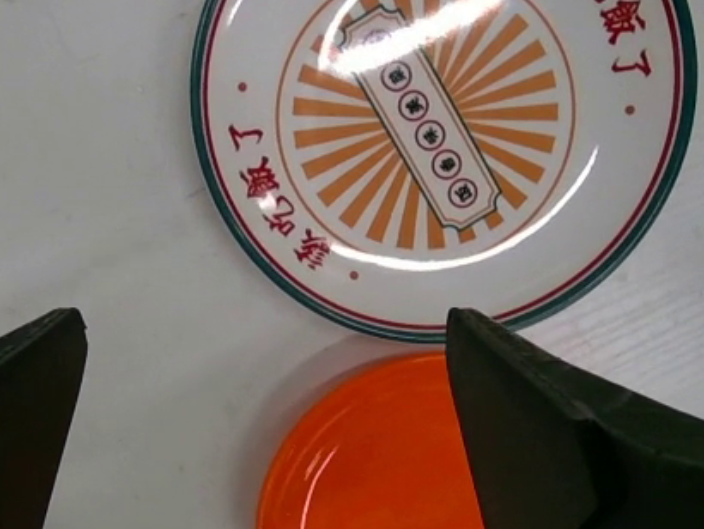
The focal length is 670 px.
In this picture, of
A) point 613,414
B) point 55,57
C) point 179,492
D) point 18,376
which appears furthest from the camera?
point 179,492

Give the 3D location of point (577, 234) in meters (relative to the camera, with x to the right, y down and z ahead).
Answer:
(0.085, -0.012, 0.263)

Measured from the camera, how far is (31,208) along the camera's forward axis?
9.69 inches

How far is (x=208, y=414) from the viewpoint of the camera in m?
0.269

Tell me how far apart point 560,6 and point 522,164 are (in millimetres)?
58

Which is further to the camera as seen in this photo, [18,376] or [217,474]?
[217,474]

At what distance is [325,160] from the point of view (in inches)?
9.93

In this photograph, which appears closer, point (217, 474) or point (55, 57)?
point (55, 57)

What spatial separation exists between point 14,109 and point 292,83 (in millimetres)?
105

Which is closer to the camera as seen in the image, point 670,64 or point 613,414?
point 613,414

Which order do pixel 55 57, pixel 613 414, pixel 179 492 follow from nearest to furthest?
pixel 613 414
pixel 55 57
pixel 179 492

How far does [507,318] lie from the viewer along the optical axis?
0.260m

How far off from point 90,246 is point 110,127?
0.046m

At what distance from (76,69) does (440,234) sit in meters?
0.150

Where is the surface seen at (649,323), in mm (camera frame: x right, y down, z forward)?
(119, 24, 282)

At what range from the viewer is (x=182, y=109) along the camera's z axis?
0.246 meters

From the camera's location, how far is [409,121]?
0.252 meters

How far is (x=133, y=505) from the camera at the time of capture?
0.272 meters

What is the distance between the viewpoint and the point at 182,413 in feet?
0.877

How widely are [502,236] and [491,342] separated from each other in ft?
0.485

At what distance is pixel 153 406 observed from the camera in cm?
26.6

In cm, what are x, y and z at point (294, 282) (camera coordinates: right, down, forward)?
(-2.2, 0.7, 24.9)
